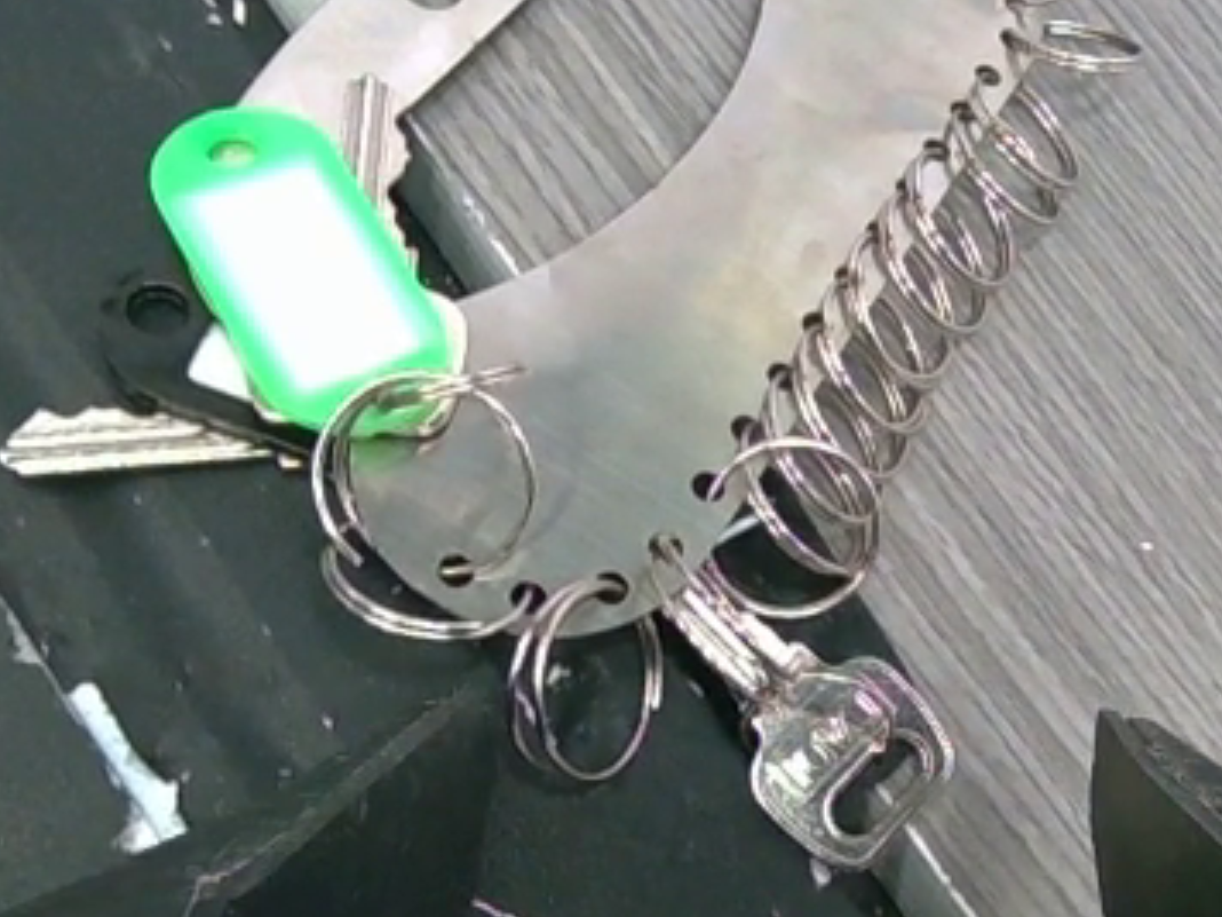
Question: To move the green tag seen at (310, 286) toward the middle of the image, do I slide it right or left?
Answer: right

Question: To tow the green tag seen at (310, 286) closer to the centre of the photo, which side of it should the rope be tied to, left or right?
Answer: right

